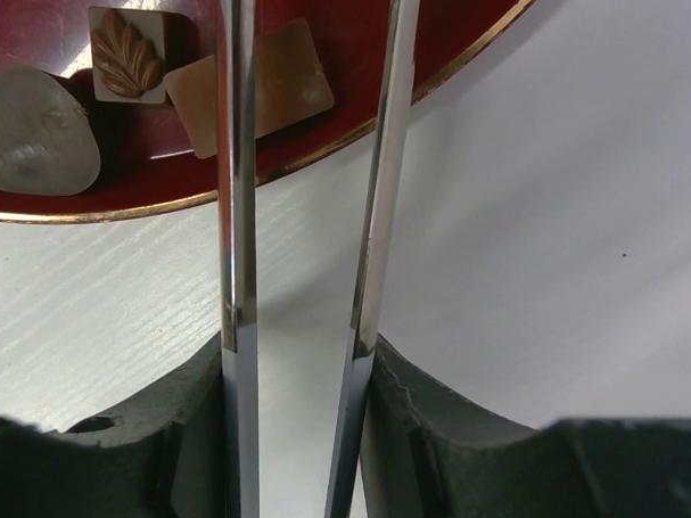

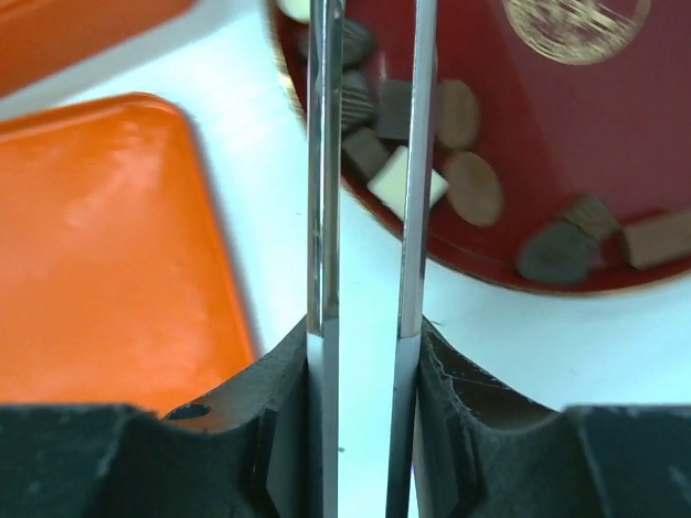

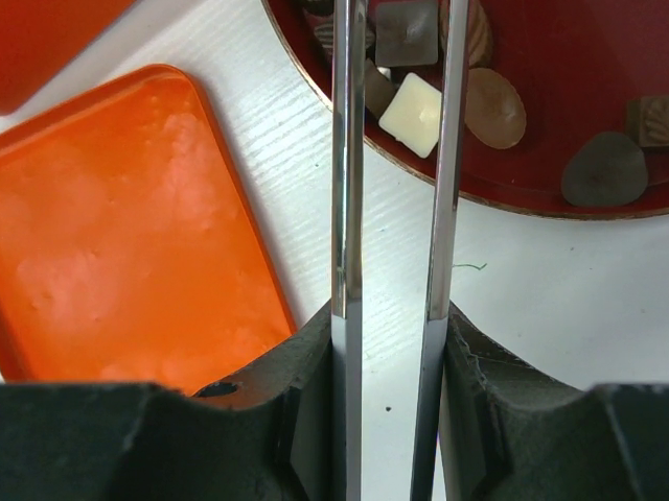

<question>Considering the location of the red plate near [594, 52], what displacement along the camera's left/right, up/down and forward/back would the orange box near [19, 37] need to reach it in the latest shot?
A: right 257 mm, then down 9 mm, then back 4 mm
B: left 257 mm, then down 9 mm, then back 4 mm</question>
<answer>A</answer>
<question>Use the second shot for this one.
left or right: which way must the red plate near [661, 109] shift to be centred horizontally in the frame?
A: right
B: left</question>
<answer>B</answer>
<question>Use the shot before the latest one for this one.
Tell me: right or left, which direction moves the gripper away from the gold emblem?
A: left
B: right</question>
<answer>A</answer>
